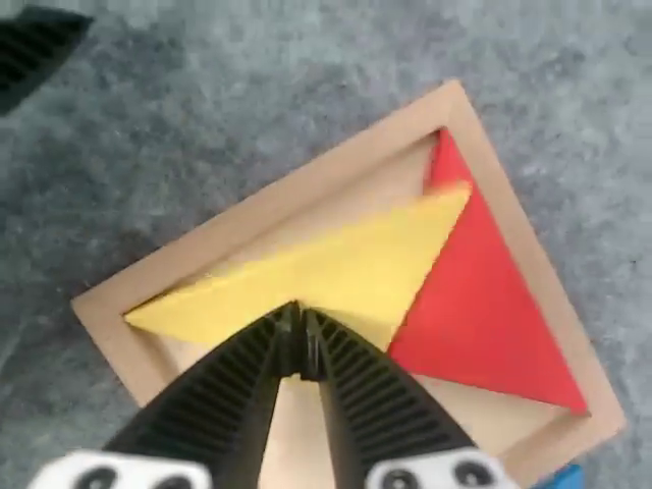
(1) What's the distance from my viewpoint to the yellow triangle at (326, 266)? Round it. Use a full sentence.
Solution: The yellow triangle at (326, 266) has a depth from the camera of 0.13 meters.
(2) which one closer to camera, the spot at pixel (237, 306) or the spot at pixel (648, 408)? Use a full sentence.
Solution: Looking at the spot at pixel (237, 306) and the spot at pixel (648, 408), the camera sits closer to the spot at pixel (237, 306).
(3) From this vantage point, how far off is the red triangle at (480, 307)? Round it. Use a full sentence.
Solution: The red triangle at (480, 307) lies at roughly 0.14 meters from the camera.
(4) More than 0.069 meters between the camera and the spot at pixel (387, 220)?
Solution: yes
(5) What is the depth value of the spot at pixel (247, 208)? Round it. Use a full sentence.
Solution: The spot at pixel (247, 208) appears at a camera distance of 0.12 meters.
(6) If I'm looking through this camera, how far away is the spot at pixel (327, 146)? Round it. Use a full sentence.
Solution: Relative to the camera, the spot at pixel (327, 146) sits at a depth of 0.14 meters.
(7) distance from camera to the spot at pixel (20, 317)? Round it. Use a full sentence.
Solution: The spot at pixel (20, 317) appears at a camera distance of 0.13 meters.
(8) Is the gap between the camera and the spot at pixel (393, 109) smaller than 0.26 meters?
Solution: yes
